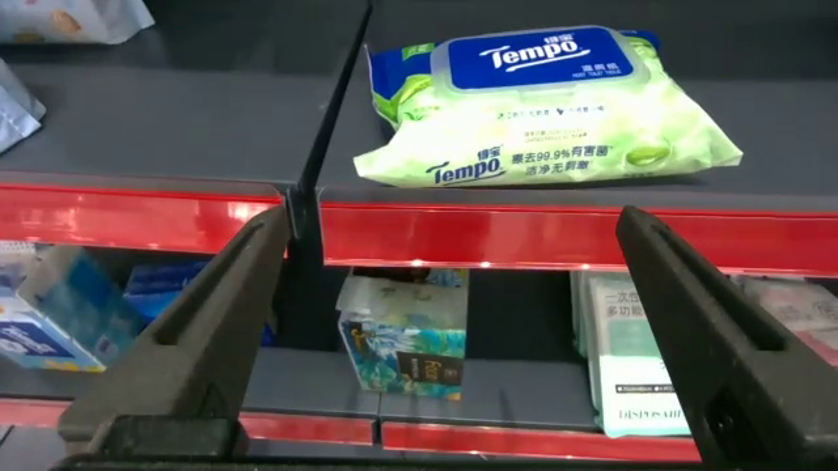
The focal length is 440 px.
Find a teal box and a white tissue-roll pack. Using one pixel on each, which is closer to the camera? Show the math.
Teal box: pixel (402, 318), depth ≈ 44.6 cm
White tissue-roll pack: pixel (102, 21), depth ≈ 36.8 cm
Compare the depths: 36.8 < 44.6
Closer: white tissue-roll pack
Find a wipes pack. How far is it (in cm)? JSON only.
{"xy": [554, 105], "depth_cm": 21.8}
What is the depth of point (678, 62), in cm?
34.3
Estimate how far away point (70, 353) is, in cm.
57.5
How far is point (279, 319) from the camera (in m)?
0.663
